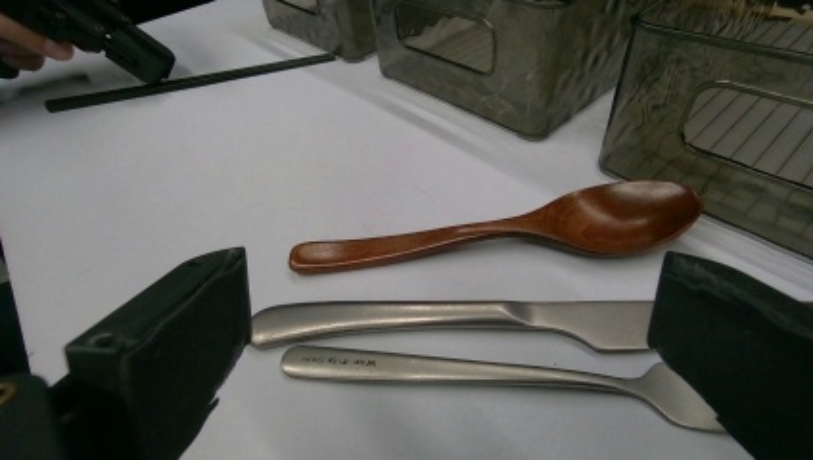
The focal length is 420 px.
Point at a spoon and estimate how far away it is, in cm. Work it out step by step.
Location: (614, 219)
Edges: (290, 266), (700, 207)
Size in pixels = √((700 - 290)² + (266 - 207)²) = 414 px
Real size ≈ 17.9 cm
Distance from the camera = focal length · real size / size in pixels = 420 · 17.9 / 414 = 18.2 cm
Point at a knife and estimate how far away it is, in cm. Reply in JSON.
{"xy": [608, 324], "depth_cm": 15.8}
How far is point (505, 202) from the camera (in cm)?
21.2
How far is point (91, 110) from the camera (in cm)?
34.2
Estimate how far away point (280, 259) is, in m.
0.203
